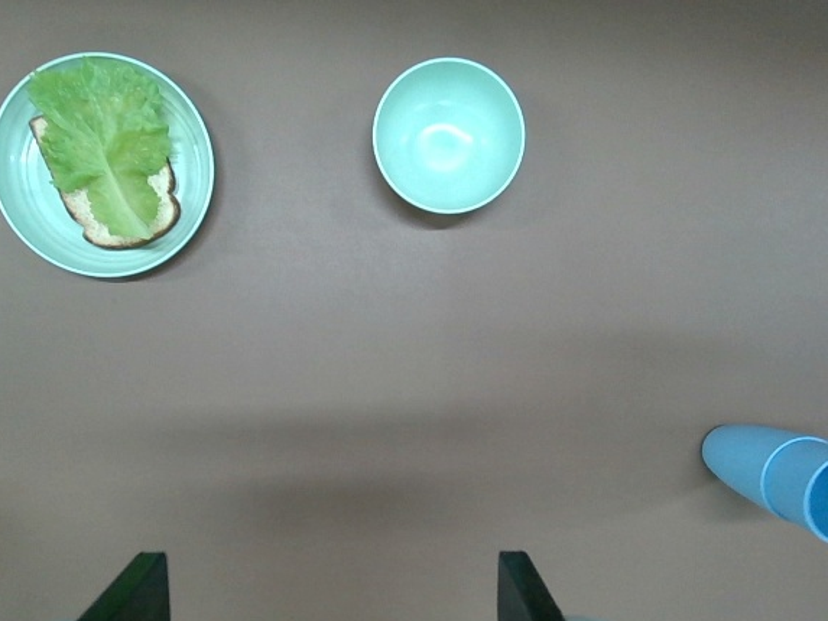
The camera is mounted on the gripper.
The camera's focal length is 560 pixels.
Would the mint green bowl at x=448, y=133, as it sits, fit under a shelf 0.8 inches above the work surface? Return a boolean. false
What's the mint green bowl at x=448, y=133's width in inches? 5.2 inches
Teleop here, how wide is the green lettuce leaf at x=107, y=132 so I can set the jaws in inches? 4.4 inches
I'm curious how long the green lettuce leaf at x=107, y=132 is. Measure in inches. 6.3 inches
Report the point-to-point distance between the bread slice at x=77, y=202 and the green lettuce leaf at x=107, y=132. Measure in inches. 2.7 inches
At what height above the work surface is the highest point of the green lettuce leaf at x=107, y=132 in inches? 2.0 inches
